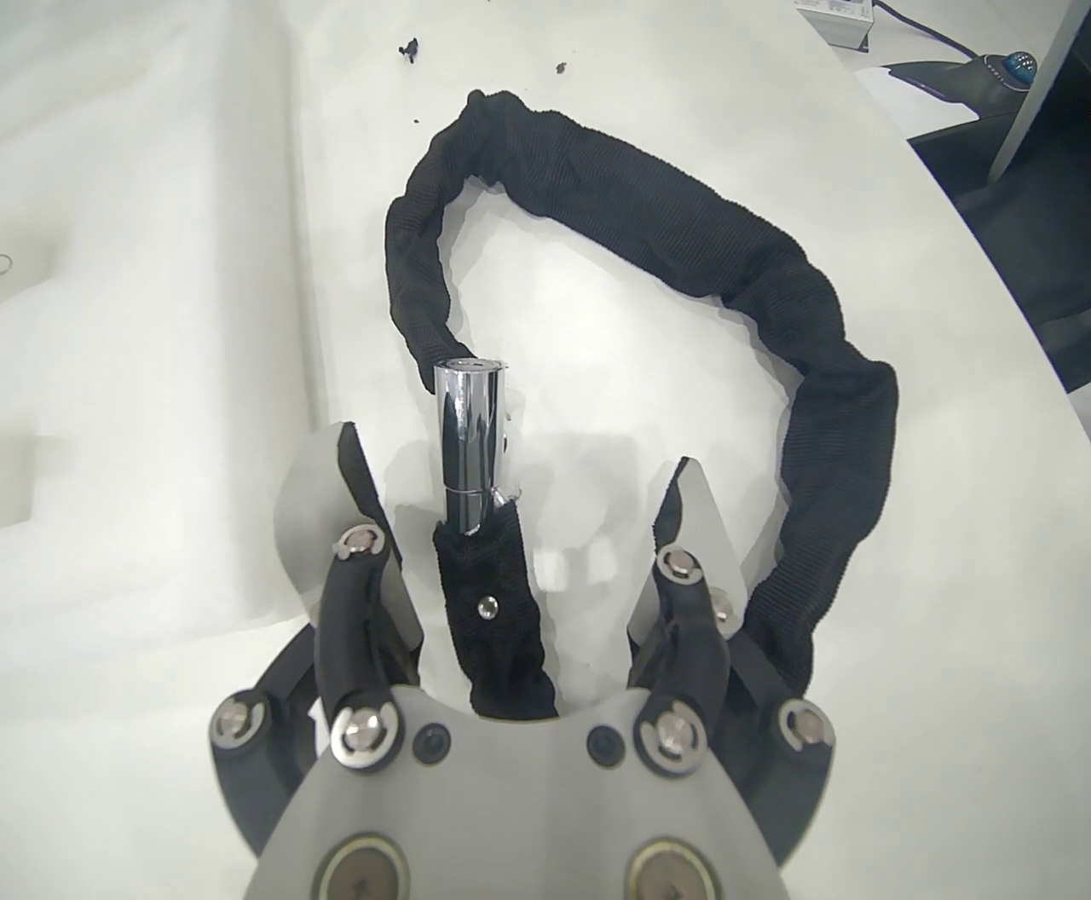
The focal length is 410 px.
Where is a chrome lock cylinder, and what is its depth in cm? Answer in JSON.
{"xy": [471, 440], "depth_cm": 11.0}
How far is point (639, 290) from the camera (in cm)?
15.6
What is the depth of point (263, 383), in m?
0.130
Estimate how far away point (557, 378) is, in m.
0.152
